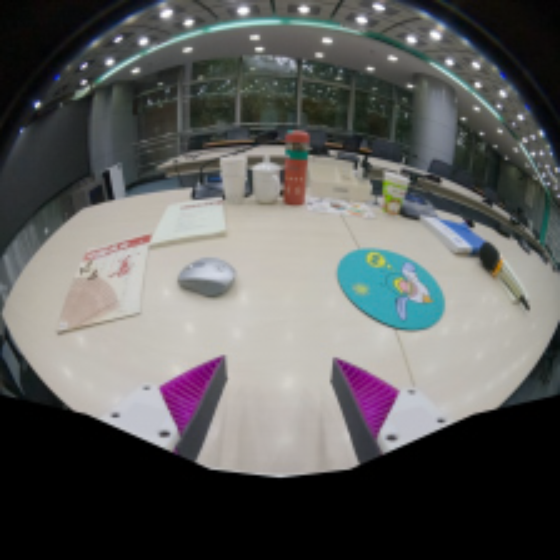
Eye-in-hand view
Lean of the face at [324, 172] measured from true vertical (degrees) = 56
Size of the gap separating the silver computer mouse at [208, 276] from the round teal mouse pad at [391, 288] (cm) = 17.2
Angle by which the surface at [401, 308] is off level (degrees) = 0
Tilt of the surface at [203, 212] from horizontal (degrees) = 0
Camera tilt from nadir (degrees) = 50
